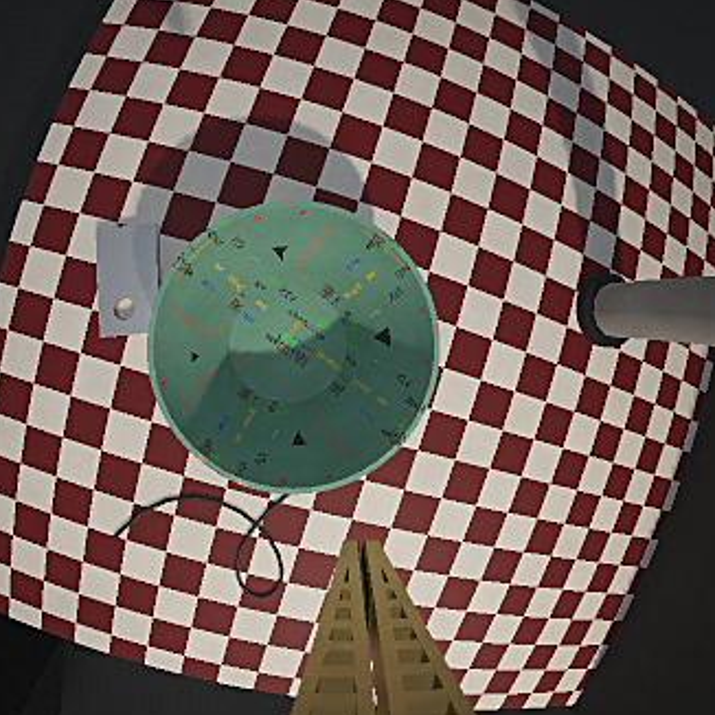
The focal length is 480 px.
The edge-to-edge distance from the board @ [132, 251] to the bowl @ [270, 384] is 2.1in.
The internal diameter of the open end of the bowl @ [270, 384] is 8.5in.
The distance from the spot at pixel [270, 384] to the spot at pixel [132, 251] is 7.5in.
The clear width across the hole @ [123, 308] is 0.9in.
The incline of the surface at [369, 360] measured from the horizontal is 64 degrees.
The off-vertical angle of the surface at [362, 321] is 27 degrees.
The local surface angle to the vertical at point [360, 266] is 23 degrees.
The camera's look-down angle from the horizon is 78 degrees.
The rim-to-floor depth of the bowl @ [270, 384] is 4.6in.
